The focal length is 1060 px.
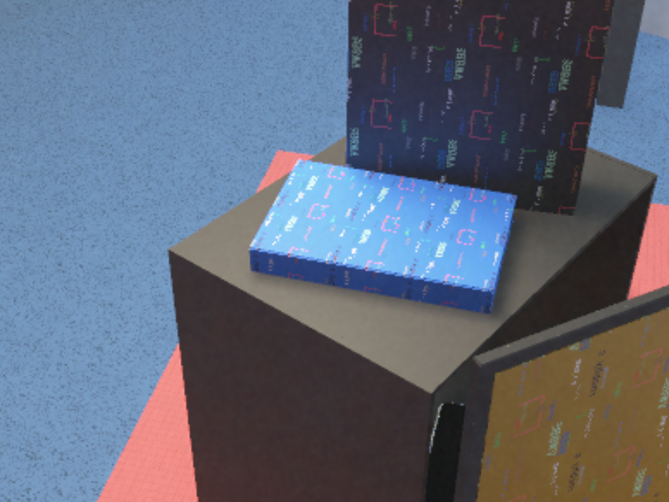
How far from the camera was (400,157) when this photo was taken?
2.761ft

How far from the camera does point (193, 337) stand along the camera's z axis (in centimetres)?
84.2

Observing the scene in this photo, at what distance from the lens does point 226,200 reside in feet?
8.501

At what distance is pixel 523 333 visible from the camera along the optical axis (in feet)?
3.543

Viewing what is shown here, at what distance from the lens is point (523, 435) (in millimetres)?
547

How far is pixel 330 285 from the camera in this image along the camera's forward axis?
771mm

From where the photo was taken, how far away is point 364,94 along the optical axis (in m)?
0.814

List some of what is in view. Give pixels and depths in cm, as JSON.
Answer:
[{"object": "book", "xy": [387, 235], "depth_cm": 78.4}]
